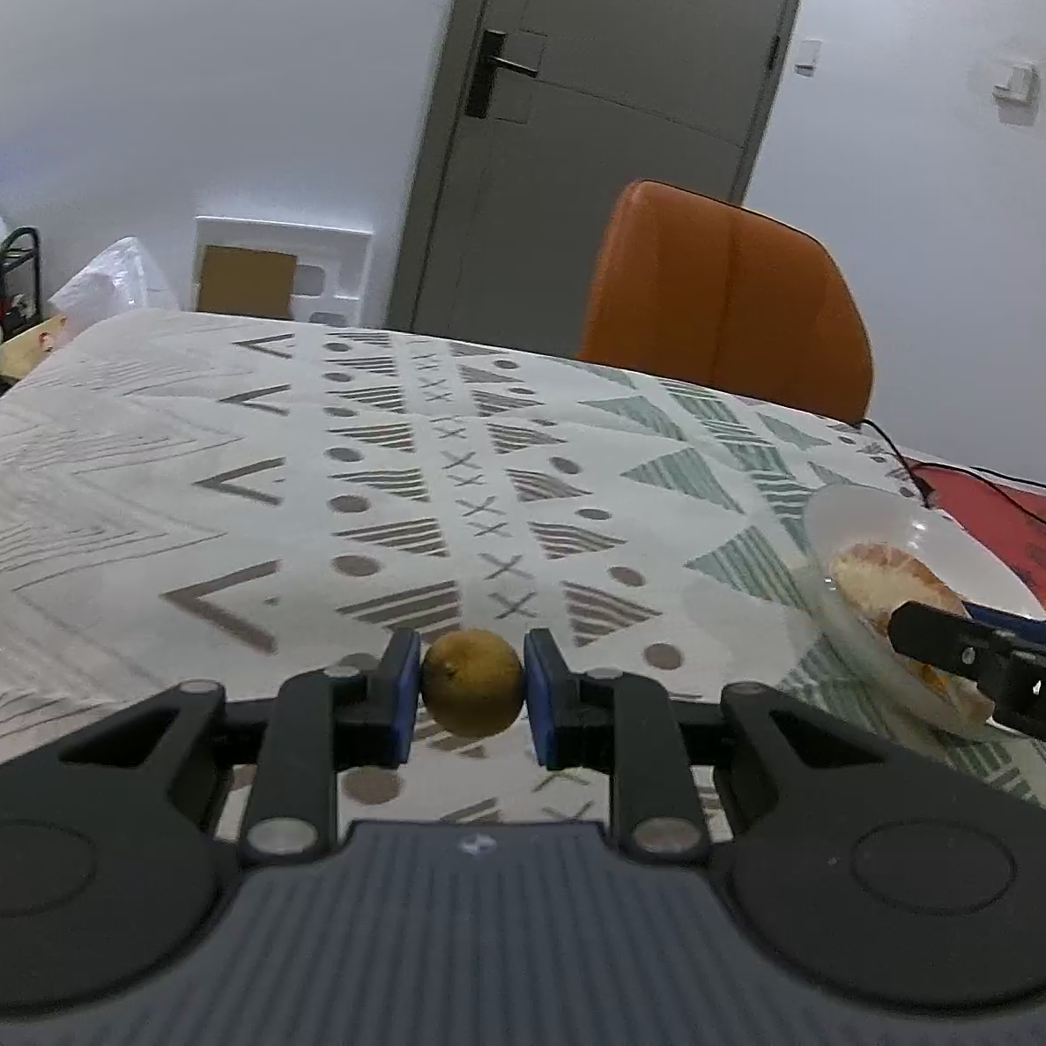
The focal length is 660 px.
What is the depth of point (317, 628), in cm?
23.3
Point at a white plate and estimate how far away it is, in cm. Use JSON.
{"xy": [841, 515], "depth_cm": 34.7}
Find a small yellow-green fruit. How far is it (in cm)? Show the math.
Location: (474, 686)
Edges: (472, 629), (472, 738)
Apparent size = 738 − 629 = 109 px
Real size ≈ 2.2 cm
Depth = focal length × real size / apparent size = 660 × 2.2 / 109 = 13.3 cm
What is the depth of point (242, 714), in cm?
9.1
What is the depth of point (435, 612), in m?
0.252
